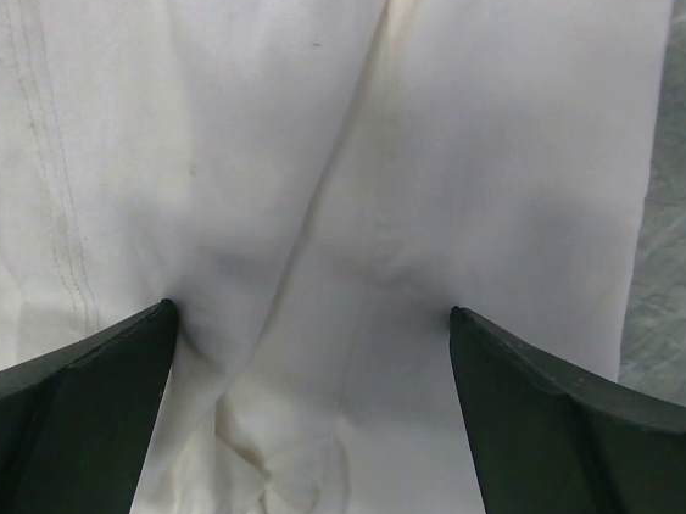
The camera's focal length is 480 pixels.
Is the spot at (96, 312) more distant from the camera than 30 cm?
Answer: no
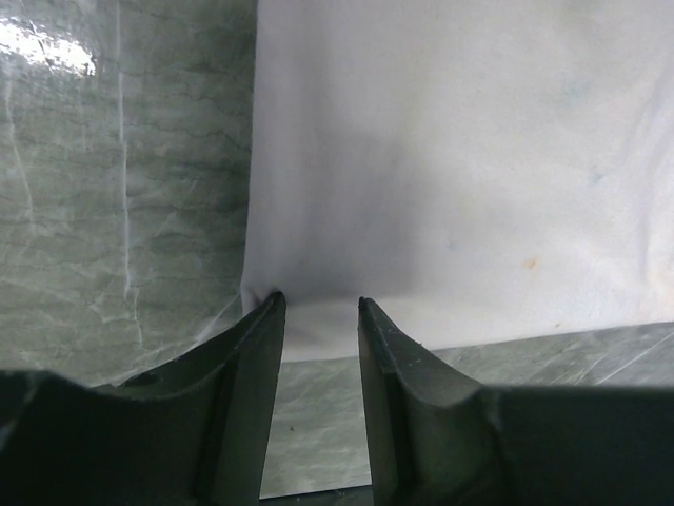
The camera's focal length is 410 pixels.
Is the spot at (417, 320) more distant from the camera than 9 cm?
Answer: yes
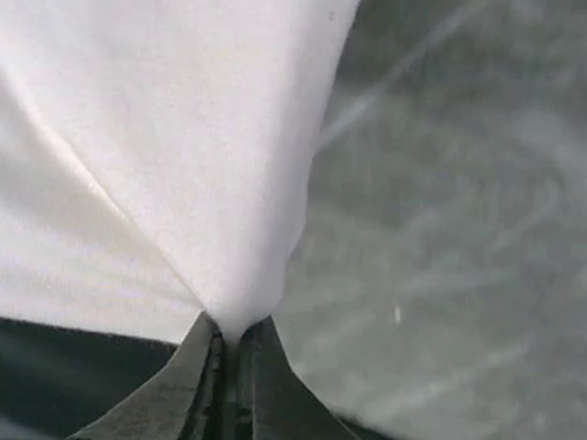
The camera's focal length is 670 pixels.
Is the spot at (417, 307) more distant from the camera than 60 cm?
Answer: no
